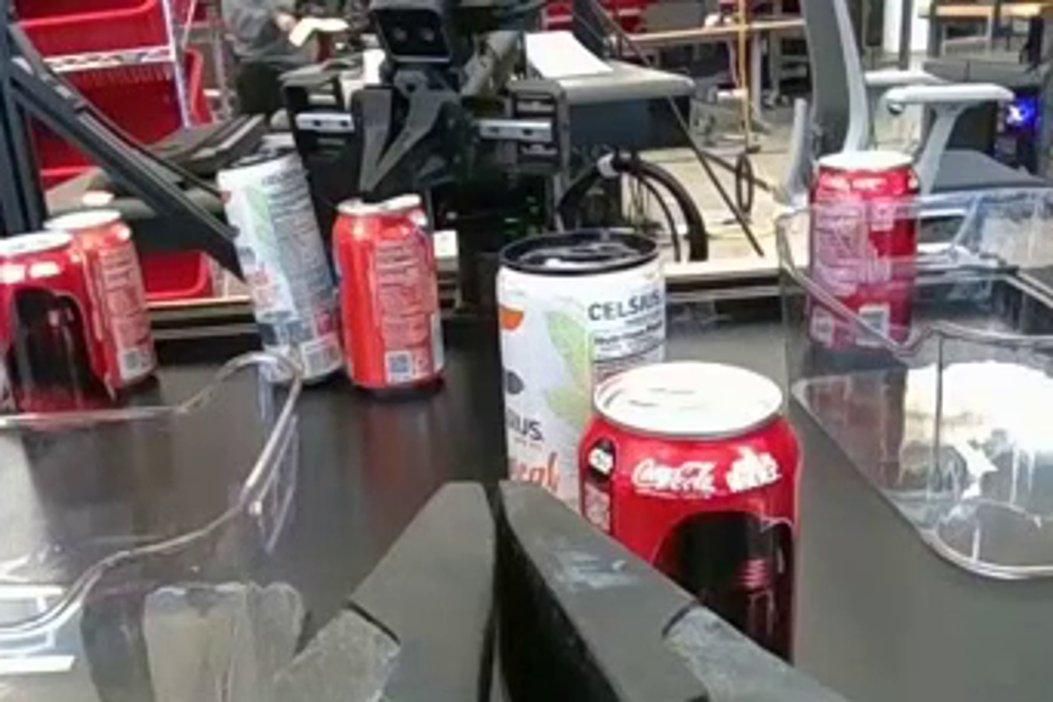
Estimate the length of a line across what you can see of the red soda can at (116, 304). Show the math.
Real size ≈ 12.4 cm
Edge pixels: (84, 213), (143, 378)
Apparent size = √((143 − 84)² + (378 − 213)²) = 175 px
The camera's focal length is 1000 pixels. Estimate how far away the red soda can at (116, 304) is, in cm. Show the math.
Distance = focal length × real size ÷ apparent size = 1000 × 12.4 ÷ 175 = 70.9 cm
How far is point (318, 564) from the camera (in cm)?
44.7
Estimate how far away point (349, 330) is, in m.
0.659
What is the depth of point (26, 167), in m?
0.747
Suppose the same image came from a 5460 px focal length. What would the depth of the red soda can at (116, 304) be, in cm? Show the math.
Distance = focal length × real size ÷ apparent size = 5460 × 12.4 ÷ 175 = 386.9 cm
